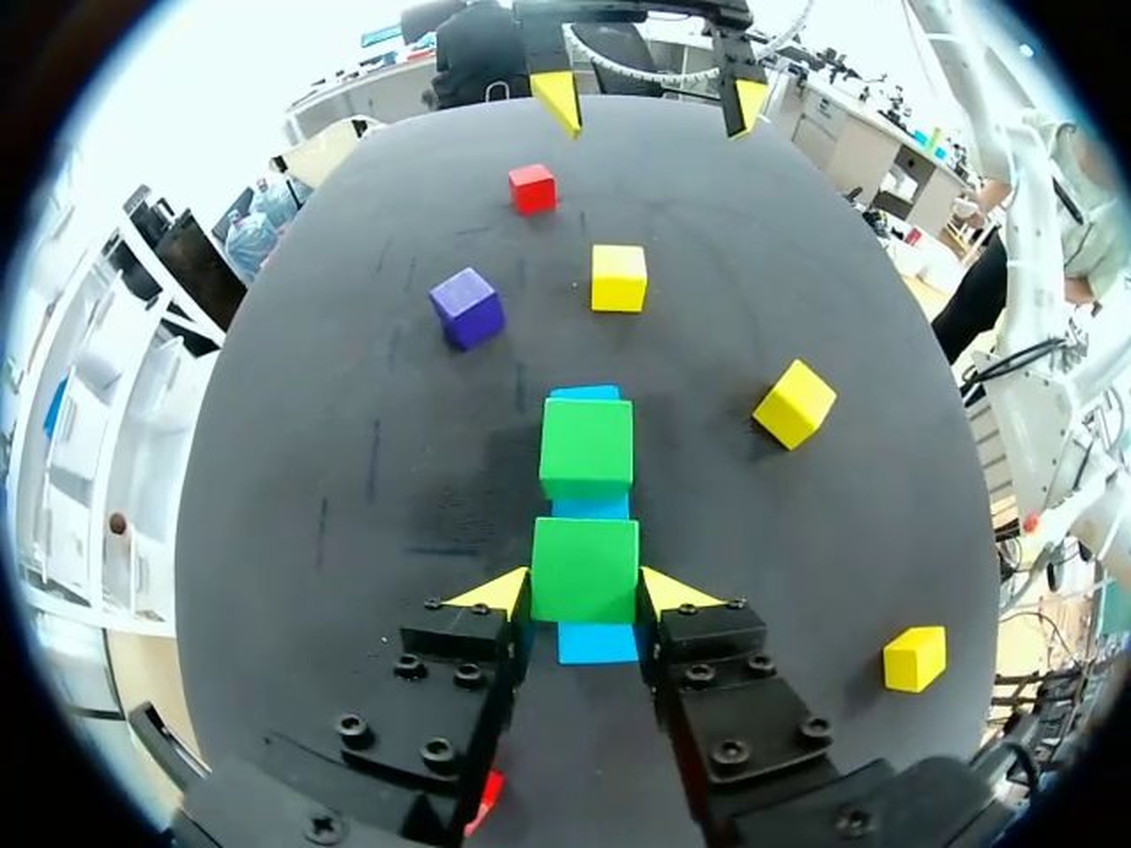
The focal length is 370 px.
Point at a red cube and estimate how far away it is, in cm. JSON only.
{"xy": [532, 184], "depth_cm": 23.7}
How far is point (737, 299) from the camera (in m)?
0.228
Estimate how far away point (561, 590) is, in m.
0.095
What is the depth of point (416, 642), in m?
0.066
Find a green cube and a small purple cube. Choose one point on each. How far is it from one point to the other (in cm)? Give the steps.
Green cube: pixel (587, 557), depth: about 9.8 cm
Small purple cube: pixel (465, 301), depth: about 18.5 cm
Difference across the image: about 12.3 cm
Depth difference = 18.5 - 9.8 = 8.7 cm
Straight-line distance = sqrt(difference across the image^2 + depth difference^2) = sqrt(12.3^2 + 8.7^2) = 15.1 cm
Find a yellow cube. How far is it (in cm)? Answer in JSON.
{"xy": [796, 407], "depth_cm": 16.2}
